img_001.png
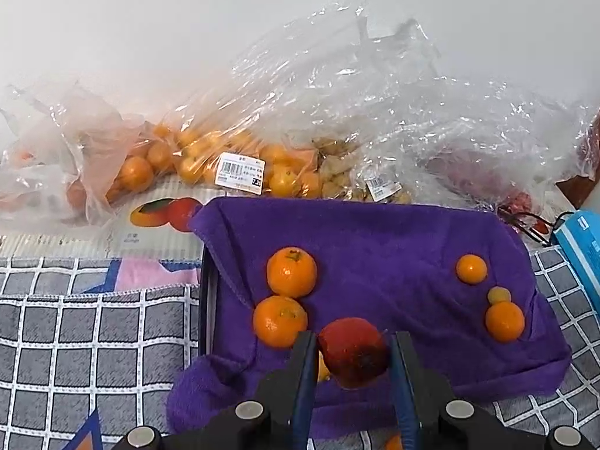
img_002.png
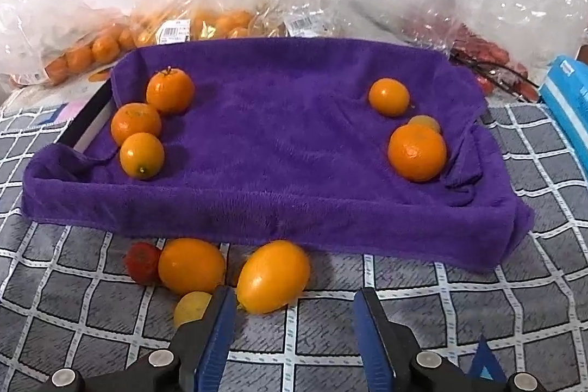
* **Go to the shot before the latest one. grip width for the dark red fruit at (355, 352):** 2.2 cm.
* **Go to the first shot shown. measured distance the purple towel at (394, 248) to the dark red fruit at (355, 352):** 26.9 cm.
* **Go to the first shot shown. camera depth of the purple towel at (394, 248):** 37.7 cm.
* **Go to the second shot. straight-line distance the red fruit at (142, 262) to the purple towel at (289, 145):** 13.0 cm.
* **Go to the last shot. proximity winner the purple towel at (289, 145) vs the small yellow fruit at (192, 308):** The small yellow fruit.
